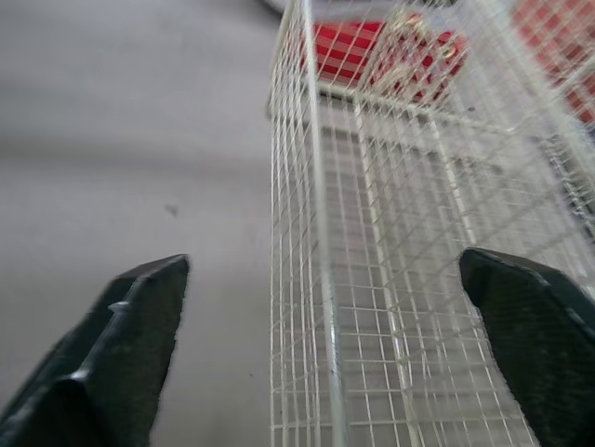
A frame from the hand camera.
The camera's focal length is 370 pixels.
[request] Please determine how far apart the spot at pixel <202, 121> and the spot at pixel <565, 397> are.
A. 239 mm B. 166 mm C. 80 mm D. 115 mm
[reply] A
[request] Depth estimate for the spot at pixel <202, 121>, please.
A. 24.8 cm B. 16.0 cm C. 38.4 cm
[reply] A
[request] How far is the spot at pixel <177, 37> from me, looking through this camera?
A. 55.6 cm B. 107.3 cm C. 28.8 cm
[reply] C
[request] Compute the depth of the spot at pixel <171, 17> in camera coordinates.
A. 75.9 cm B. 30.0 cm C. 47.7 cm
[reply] B
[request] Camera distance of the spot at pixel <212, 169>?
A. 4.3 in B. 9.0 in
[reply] B
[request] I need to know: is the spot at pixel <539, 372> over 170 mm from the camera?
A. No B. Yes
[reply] A
